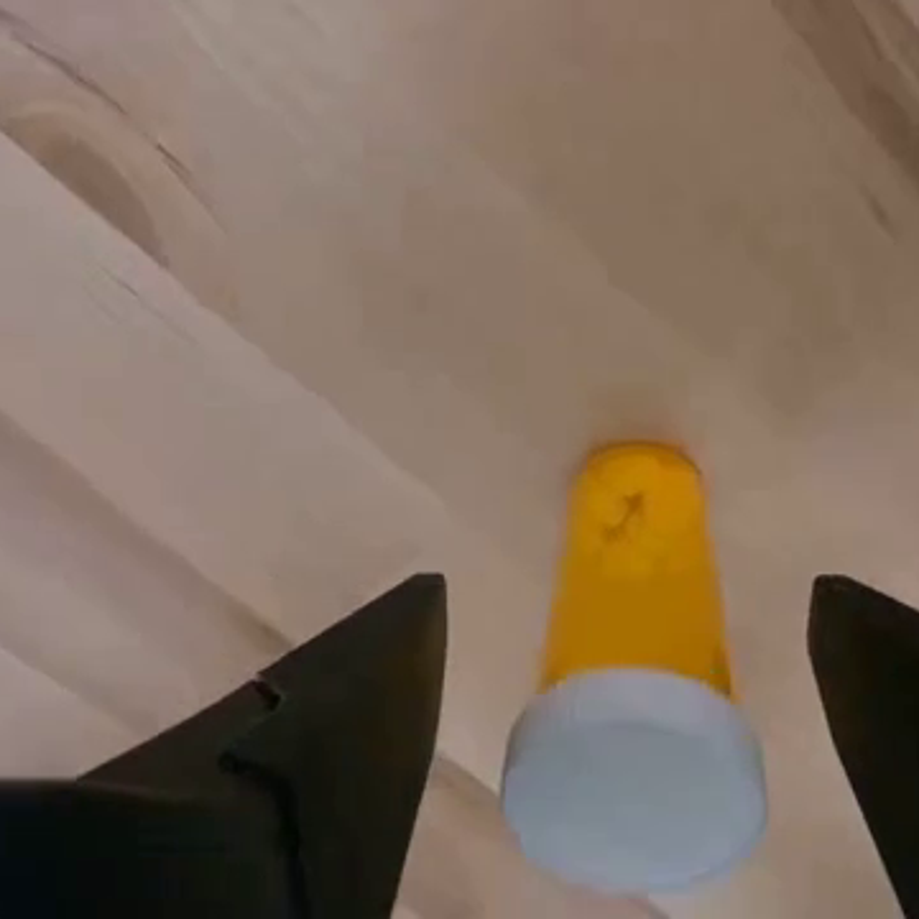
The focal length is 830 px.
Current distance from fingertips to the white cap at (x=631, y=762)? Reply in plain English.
From the end effector fingertips to the white cap at (x=631, y=762) it is 1.6 in.
